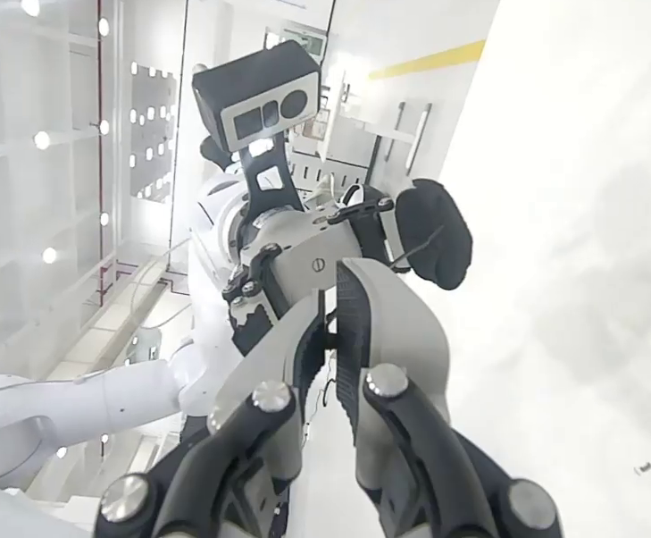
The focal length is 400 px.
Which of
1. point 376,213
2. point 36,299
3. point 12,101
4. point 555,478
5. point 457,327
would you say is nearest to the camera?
point 376,213

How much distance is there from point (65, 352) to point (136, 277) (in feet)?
5.319

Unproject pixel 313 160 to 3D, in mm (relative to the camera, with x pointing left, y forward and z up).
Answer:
(97, 3479, 919)

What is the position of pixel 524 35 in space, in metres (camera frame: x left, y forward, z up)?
(-0.235, 0.479, 0.272)

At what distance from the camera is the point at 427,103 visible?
280.1cm

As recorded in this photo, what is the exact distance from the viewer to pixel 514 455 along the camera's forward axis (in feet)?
1.113

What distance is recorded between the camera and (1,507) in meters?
0.360

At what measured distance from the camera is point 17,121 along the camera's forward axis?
491.5cm

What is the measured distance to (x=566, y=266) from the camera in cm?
33.2

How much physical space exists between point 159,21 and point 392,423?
26.461 ft

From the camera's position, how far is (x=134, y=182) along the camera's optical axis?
7027mm

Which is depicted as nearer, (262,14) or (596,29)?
(596,29)

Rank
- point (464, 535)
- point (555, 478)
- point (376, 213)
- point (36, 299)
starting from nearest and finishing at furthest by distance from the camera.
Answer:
point (464, 535) < point (376, 213) < point (555, 478) < point (36, 299)

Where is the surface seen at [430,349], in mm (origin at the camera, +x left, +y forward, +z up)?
(-26, 99, -21)

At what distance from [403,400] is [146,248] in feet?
25.906

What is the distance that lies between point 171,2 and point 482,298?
7.846 metres

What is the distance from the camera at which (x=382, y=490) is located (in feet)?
0.291

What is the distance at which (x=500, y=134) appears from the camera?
48.1 cm

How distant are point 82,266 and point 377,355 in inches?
293.96

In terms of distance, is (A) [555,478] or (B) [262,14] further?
(B) [262,14]

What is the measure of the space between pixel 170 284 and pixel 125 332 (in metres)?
1.109

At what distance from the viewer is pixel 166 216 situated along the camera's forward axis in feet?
23.487

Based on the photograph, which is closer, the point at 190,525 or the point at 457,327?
the point at 190,525
